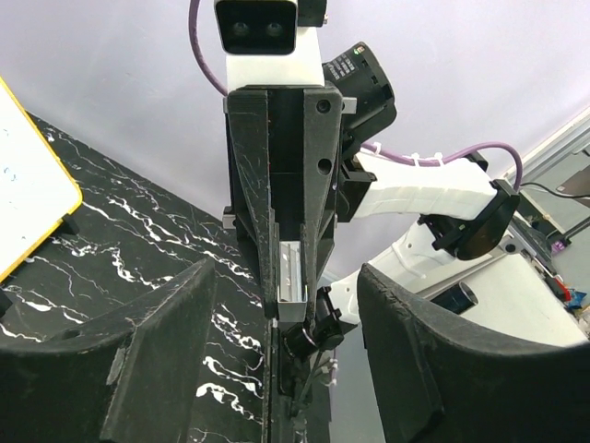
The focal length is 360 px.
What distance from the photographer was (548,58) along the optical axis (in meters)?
0.65

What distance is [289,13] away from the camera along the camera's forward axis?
185 mm

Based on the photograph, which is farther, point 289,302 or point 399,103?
point 399,103

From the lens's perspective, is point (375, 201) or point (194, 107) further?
point (194, 107)

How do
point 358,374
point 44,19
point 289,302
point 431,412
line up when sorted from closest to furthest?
point 431,412
point 289,302
point 44,19
point 358,374

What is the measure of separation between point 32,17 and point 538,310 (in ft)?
7.35

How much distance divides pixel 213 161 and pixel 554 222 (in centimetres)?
275.3

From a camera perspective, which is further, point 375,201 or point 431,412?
point 375,201

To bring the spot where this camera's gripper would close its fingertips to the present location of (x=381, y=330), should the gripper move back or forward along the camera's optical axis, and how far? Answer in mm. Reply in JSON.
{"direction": "back", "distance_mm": 44}

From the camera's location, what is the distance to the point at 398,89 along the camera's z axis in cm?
67.4

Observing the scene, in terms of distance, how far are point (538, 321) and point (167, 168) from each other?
193.1cm

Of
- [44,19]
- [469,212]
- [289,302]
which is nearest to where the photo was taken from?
[289,302]

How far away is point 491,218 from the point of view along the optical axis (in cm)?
44.8

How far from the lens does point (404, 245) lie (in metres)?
0.53

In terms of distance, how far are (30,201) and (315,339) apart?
18.17 inches

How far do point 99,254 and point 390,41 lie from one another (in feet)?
1.95

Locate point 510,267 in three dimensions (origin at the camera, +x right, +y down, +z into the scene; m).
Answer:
(1.258, 0.245, 2.028)

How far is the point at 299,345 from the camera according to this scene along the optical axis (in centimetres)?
62.3

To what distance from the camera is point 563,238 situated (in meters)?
2.51

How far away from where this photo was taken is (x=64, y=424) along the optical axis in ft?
0.18

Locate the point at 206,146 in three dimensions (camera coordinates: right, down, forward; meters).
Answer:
(-0.166, -0.158, 0.736)

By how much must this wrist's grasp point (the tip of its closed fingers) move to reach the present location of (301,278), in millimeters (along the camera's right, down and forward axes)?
(9, 9, 37)

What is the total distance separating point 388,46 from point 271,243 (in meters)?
0.58

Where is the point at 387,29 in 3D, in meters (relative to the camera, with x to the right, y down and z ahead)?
(0.170, -0.332, 0.613)

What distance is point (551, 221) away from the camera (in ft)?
8.46

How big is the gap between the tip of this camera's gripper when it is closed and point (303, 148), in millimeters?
79

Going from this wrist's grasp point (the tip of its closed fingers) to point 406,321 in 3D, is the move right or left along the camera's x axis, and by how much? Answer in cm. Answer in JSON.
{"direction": "right", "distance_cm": 3.0}
